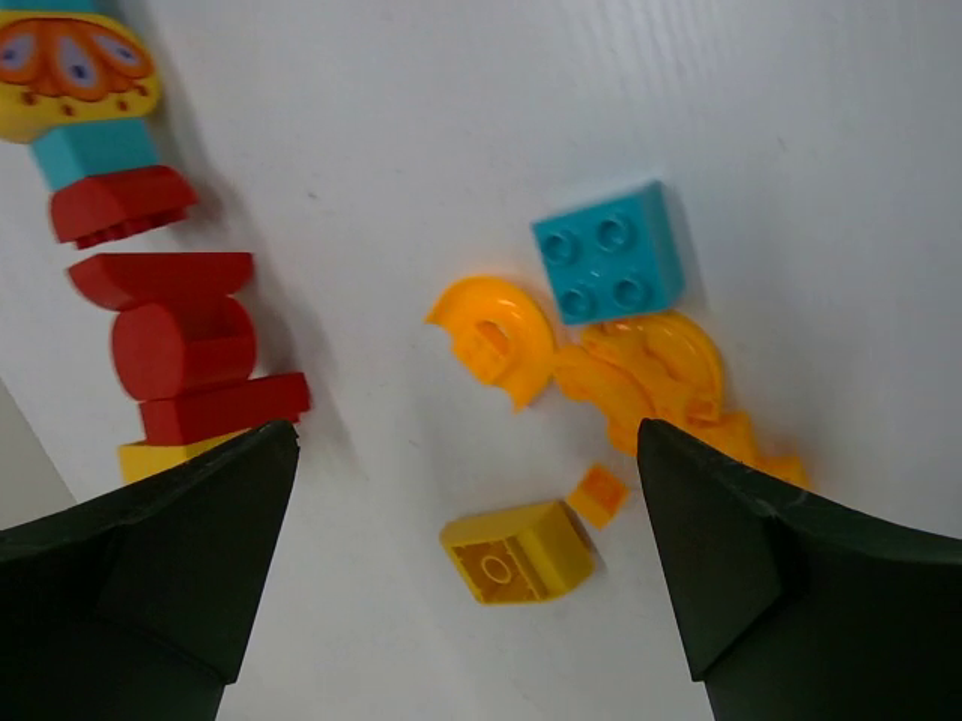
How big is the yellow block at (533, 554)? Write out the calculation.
Physical size ~ 5.3 cm
Edges: (458, 569), (584, 544)
Apparent size = sqrt((584 - 458)**2 + (569 - 544)**2) = 128 px
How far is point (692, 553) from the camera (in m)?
0.113
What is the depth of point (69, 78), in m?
0.217
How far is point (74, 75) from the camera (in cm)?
21.8
